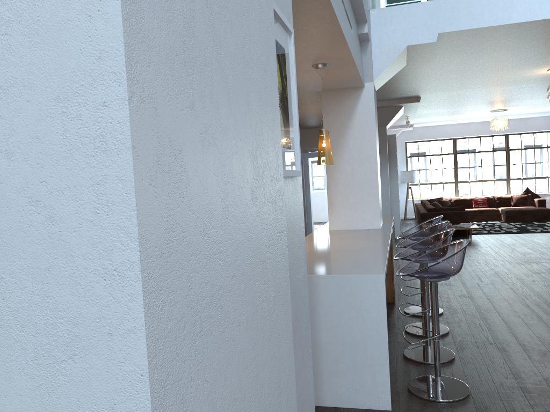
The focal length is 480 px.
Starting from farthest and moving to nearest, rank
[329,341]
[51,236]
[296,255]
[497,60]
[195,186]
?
1. [497,60]
2. [329,341]
3. [296,255]
4. [195,186]
5. [51,236]

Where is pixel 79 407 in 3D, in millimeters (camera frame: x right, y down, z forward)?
(-199, 205, 484)

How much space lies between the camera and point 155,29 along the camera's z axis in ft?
1.66

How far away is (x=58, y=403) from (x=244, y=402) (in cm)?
31

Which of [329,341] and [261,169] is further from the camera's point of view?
[329,341]

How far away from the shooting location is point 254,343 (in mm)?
783

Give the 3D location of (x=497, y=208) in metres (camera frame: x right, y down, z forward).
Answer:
(6.31, 0.08, 13.54)

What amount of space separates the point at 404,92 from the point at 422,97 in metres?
0.94

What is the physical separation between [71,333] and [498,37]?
20.1 feet

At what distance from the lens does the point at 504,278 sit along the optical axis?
6.39m

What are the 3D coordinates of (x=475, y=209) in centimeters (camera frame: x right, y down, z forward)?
(577, 10, 1369)

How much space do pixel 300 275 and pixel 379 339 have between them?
157 centimetres

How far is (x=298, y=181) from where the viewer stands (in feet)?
5.46

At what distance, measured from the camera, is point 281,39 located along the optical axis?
1.47 metres

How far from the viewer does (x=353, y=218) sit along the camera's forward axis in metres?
5.57

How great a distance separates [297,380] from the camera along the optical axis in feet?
4.94

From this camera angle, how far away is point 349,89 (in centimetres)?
549

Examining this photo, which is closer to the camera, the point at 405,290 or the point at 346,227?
the point at 346,227

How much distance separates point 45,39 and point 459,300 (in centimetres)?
560

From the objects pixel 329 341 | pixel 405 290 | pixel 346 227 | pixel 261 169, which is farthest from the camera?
pixel 405 290

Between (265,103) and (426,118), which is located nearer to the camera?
(265,103)

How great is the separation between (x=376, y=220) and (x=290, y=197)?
4.14m

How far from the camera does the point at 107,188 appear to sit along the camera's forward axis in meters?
0.46
